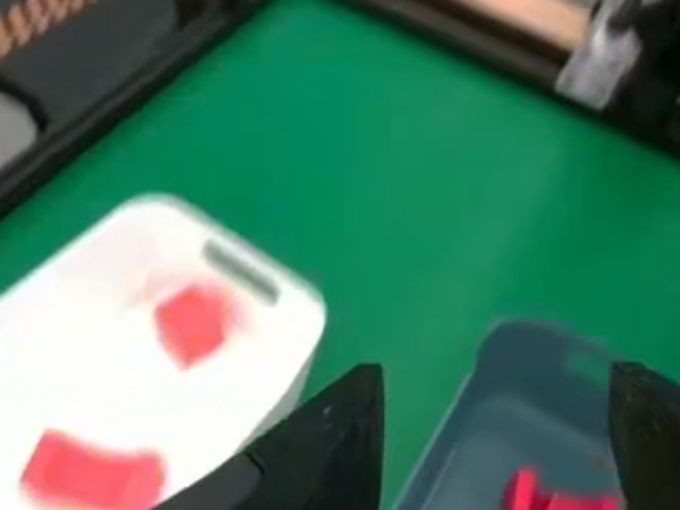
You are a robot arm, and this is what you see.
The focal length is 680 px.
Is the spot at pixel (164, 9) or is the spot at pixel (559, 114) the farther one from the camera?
spot at pixel (164, 9)

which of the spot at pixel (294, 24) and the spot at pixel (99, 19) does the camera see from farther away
spot at pixel (99, 19)

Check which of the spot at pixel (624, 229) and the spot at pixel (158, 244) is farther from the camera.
spot at pixel (624, 229)

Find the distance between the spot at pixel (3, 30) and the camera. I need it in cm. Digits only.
190.6

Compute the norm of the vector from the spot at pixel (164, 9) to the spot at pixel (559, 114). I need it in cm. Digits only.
166.6

